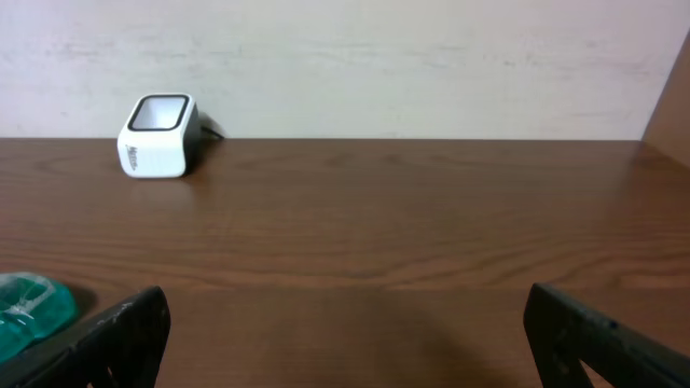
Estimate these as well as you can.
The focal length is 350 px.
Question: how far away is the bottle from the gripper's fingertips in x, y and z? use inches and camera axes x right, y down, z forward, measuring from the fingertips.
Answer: (-8.7, 2.1, 6.1)

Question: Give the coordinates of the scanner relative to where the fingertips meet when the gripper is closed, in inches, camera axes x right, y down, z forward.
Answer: (-9.5, -4.2, 14.3)

